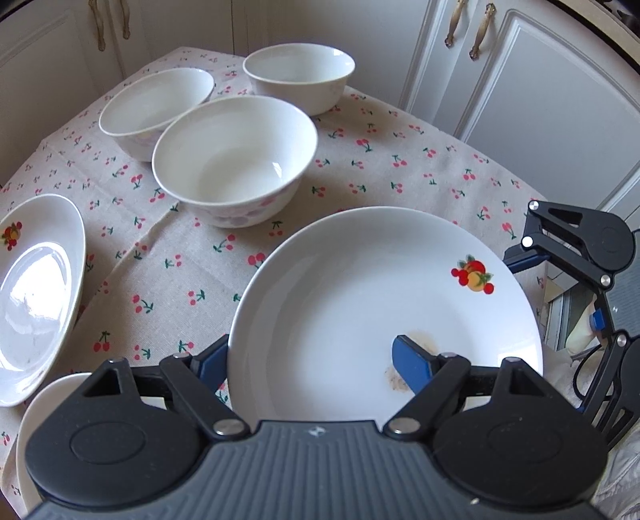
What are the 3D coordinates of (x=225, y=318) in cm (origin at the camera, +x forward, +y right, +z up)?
(17.8, -5.7, -3.1)

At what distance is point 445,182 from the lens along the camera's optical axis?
0.808ft

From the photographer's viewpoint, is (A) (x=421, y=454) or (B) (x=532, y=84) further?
(B) (x=532, y=84)

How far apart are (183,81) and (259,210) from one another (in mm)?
190

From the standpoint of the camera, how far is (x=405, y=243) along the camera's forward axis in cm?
17.4

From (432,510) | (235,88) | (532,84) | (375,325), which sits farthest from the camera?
(532,84)

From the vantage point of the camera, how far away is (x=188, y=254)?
19.6cm

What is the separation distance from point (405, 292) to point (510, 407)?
12.0 cm

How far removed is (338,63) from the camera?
25.7 cm

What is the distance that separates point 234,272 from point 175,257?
0.150ft

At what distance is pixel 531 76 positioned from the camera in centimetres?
38.5

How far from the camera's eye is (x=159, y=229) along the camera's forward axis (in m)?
0.202

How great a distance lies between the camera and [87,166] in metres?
0.232

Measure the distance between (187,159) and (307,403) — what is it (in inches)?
7.16

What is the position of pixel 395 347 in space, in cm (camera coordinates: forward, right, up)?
(14.0, 3.8, -3.8)

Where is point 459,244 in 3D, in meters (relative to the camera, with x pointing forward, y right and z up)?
(0.170, 0.088, 0.015)

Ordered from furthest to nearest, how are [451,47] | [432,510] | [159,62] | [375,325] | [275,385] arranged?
[451,47], [159,62], [375,325], [275,385], [432,510]

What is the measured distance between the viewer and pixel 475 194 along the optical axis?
24.4 centimetres

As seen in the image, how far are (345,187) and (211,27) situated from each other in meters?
0.776

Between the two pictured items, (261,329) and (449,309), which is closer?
(261,329)

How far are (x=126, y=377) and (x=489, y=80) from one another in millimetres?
715

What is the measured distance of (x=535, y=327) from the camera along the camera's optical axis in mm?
141

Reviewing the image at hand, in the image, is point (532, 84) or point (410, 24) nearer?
point (532, 84)
